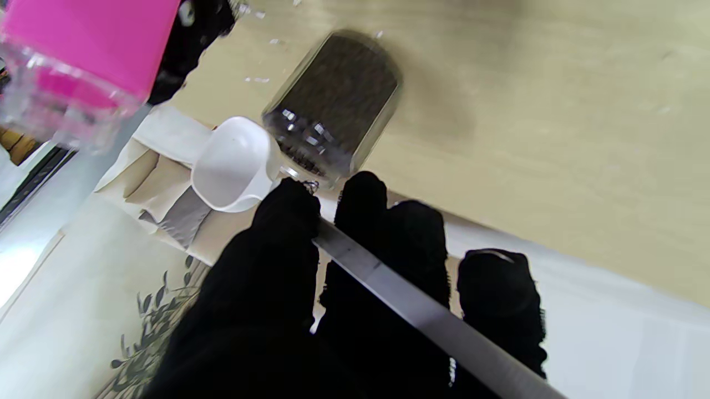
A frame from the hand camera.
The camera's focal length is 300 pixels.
Estimate the camera's range to the spot at <538, 214>. Round it.
Answer: 16 inches
Estimate the camera's range to the spot at <163, 298>. Round it.
Answer: 29 inches
Estimate the camera's range to the spot at <84, 144>. Round it.
Answer: 6 inches
Estimate the camera's range to the spot at <293, 158>. Round it.
Answer: 13 inches
Estimate the camera's range to the spot at <604, 338>. Round it.
Answer: 16 inches
